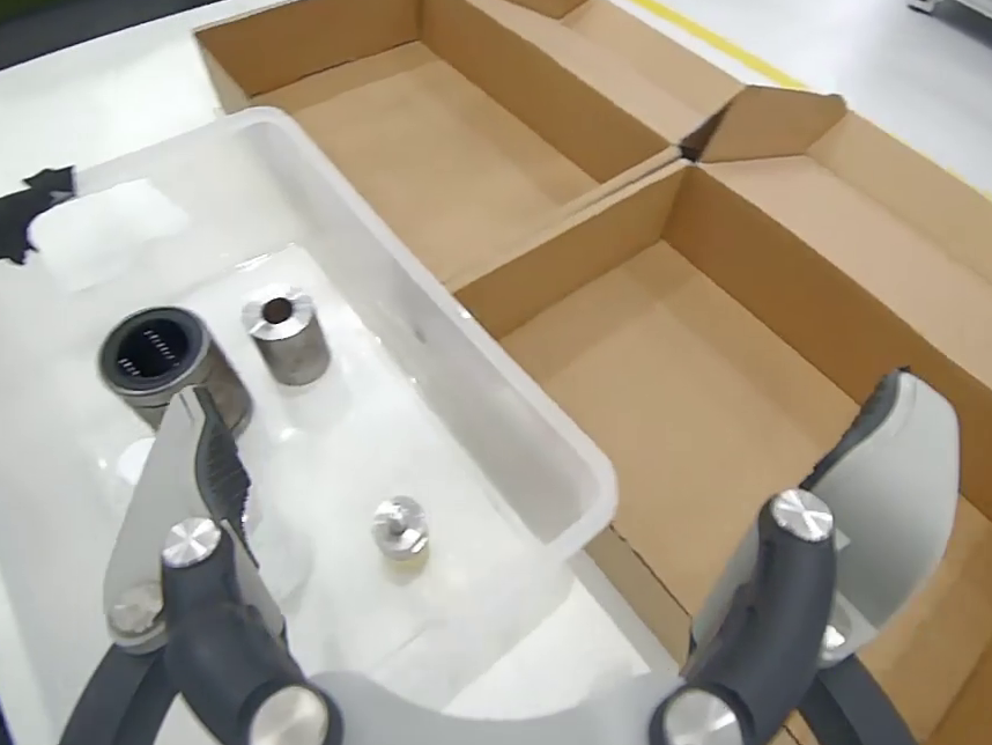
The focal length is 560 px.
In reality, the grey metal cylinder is 3.6 cm wide.
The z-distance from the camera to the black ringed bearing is 27.7 cm.
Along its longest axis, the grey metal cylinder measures 5.7 cm.
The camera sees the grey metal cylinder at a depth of 29.6 cm.
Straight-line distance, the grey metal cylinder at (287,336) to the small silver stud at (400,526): 12.2 cm.
